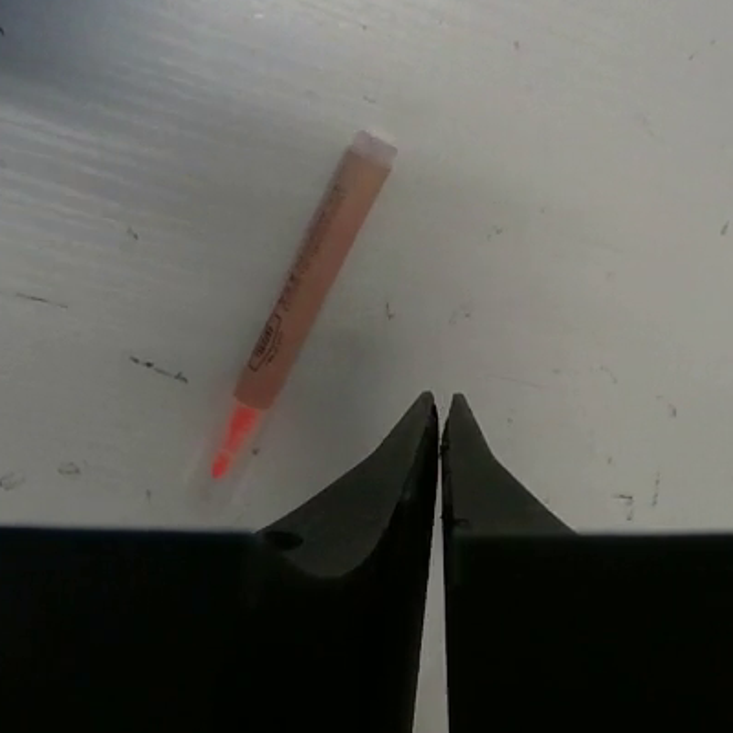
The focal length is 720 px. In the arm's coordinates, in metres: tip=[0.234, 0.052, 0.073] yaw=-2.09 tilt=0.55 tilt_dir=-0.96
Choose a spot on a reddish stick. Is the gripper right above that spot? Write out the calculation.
Reddish stick: pixel (306, 303)
Where the gripper would land: (392, 304)
Gap right in the picture ≈ -0.024 m
Gap up in the picture ≈ 0.004 m
Picture right, in the arm's axes = (cos(yaw), sin(yaw)) = (cos(-2.09), sin(-2.09)) = (-0.496, -0.868)
Picture up, in the arm's axes = (-sin(yaw), cos(yaw)) = (0.868, -0.496)
Move = gap right · picture right + gap up · picture up = -0.024 · (-0.496, -0.868) + 0.004 · (0.868, -0.496) = (0.015, 0.019) m
New position = tip + move = (0.234, 0.052) + (0.015, 0.019) = (0.249, 0.071) m
Length of the move = √(0.015² + 0.019²) = 0.024 m
Lined up (within 0.02 m)? 0.024 ≥ 0.02, so no
